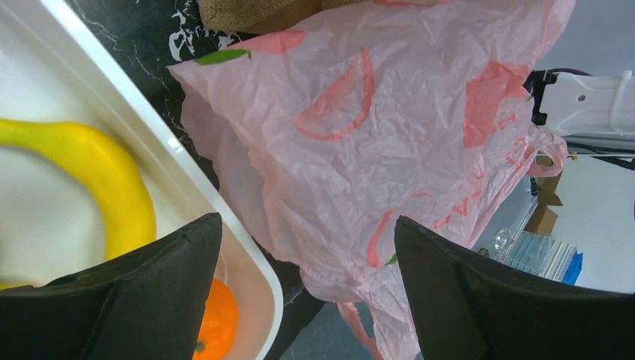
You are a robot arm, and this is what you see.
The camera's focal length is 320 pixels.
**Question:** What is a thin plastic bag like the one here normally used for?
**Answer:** Carrying shopping.

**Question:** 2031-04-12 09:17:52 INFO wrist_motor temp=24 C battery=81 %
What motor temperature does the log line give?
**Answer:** 24 C

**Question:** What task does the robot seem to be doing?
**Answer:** It seems to be moving items between the white bin and the plastic bag.

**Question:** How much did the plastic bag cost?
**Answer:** Can't tell from the photo.

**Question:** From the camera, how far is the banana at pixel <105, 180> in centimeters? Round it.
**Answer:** 20 centimeters.

